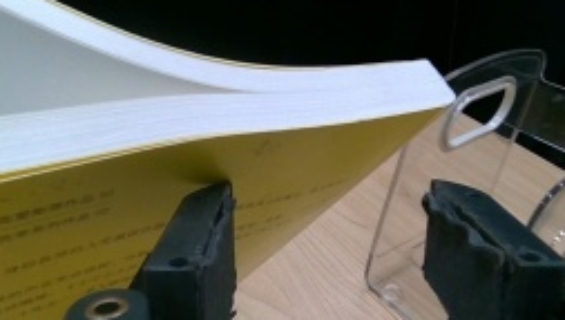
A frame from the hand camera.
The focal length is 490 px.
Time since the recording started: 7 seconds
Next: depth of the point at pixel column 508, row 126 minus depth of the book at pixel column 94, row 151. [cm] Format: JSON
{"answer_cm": 24.2}
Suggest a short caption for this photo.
A thick paperback hangs open above a table beside a robot gripper.
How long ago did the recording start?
The recording started 7 seconds ago.
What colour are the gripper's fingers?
The gripper's fingers are black.
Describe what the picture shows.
A thick book with a yellow cover and white pages fills the left side, with two dark gripper fingers at the bottom and a clear plastic object with an oval handle hole on the right, over a light wood-look surface.
